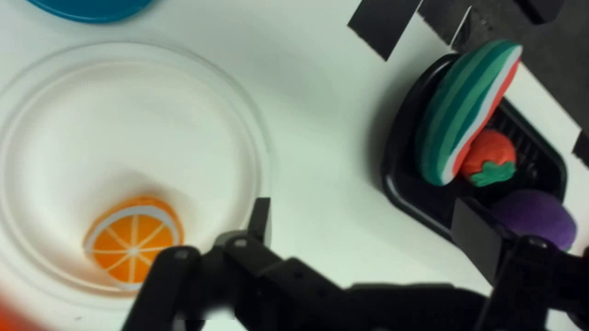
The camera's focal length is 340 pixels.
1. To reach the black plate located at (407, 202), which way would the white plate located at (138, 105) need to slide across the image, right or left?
right
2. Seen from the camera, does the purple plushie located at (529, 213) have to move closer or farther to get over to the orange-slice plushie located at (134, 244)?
closer
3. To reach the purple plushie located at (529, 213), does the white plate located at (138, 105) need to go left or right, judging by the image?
right
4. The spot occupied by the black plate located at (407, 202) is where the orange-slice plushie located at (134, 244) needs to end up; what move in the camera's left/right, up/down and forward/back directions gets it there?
7.5 in to the right, 0.5 in up and 4.0 in forward
